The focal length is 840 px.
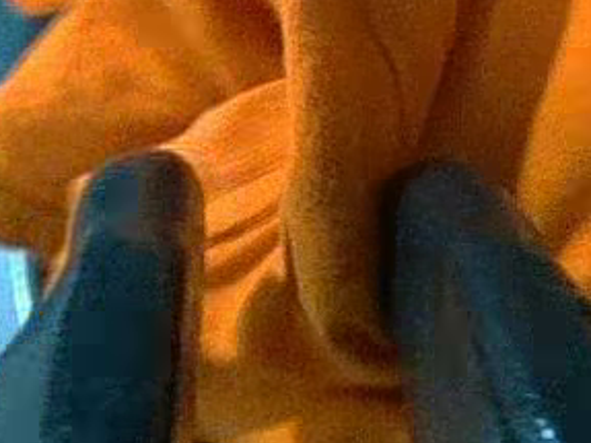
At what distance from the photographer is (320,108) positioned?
0.281 ft

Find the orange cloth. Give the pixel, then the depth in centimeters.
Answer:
[338,66], 8.7 centimeters

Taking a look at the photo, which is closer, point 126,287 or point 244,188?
point 126,287

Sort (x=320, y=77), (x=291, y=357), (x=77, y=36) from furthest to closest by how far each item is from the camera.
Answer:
1. (x=77, y=36)
2. (x=291, y=357)
3. (x=320, y=77)

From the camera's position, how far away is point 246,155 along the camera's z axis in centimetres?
12.3

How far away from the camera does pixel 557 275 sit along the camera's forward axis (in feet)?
0.243

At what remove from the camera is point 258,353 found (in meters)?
0.108

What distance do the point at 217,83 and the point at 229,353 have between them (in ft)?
0.159

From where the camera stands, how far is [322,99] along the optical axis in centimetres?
8.6

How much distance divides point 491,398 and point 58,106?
0.112 meters

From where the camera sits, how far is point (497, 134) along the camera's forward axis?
10.4cm

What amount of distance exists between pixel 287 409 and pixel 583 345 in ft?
0.169

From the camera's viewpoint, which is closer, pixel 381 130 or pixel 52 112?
pixel 381 130

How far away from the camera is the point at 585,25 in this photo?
0.098 m

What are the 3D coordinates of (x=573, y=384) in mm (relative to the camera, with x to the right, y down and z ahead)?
(21, 12, 64)

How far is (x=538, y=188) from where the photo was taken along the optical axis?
102mm

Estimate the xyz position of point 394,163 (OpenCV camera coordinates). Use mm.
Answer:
(11, -7, 95)
